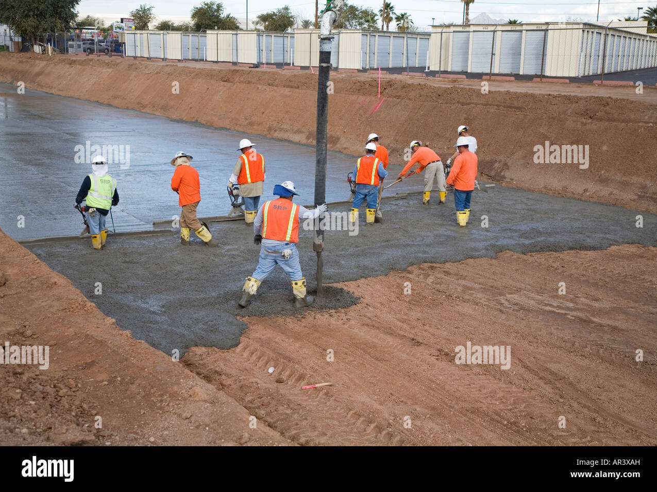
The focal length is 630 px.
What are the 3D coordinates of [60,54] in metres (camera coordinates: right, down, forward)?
(-25.05, -17.89, 58.84)

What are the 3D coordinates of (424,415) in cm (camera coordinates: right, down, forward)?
(98, 173, 641)

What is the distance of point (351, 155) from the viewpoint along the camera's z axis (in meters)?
24.2

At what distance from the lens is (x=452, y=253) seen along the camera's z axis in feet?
39.5

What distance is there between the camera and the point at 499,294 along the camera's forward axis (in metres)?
10.1

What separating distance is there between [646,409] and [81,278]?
804 centimetres

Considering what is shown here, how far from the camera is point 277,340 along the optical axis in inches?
316

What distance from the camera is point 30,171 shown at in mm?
18063

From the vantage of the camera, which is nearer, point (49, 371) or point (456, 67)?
point (49, 371)

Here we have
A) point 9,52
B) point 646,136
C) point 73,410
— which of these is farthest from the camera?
point 9,52

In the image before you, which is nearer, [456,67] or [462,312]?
[462,312]

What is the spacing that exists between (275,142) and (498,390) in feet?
69.2

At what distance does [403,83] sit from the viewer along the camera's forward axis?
2704 cm

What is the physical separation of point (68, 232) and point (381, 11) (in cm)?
7383

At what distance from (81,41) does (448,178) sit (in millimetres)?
60544

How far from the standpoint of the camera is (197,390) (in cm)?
605

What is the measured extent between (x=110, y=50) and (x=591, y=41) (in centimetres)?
4765

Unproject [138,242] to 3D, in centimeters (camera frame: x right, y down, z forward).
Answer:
(-362, -7, 1201)

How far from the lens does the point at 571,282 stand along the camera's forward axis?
10.8m

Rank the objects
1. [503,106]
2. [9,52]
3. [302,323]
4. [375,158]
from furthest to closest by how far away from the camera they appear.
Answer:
[9,52], [503,106], [375,158], [302,323]

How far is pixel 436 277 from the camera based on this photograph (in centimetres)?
1072

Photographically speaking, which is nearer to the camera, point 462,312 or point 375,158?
point 462,312

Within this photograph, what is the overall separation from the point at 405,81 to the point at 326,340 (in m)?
21.9
